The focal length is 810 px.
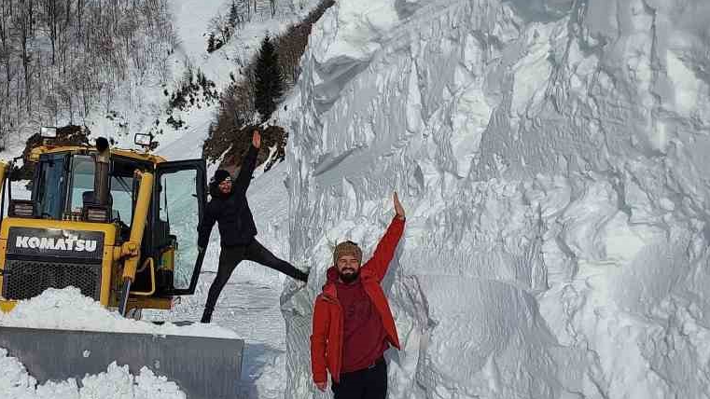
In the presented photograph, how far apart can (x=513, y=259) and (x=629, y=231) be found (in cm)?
82

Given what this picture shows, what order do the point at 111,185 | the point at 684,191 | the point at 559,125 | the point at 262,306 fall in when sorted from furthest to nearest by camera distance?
the point at 262,306 → the point at 111,185 → the point at 559,125 → the point at 684,191

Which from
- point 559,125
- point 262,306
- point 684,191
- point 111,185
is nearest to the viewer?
point 684,191

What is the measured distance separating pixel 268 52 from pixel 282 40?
17.6 feet

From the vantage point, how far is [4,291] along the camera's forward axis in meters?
6.35

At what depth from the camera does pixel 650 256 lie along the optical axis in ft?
13.0

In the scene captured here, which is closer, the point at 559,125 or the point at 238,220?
the point at 559,125

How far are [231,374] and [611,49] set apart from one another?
9.67ft

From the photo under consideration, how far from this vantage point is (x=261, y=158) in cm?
2886

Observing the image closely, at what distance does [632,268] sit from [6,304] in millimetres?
4242

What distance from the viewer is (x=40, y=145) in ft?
24.8

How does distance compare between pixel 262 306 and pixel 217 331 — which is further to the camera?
pixel 262 306

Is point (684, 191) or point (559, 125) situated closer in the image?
point (684, 191)

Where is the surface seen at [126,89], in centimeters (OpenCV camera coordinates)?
(-1191, -570, 4099)

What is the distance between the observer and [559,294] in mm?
4242

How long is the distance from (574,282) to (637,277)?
322 millimetres

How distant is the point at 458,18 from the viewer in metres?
6.15

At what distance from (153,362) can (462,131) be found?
8.54 feet

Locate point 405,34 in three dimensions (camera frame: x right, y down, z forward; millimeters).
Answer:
(392, -1360, 6869)

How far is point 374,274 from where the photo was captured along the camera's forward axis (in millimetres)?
5237

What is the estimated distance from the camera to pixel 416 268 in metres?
5.68

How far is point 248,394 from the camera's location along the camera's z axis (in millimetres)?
7776

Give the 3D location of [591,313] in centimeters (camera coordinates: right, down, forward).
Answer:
(111, 55, 404)
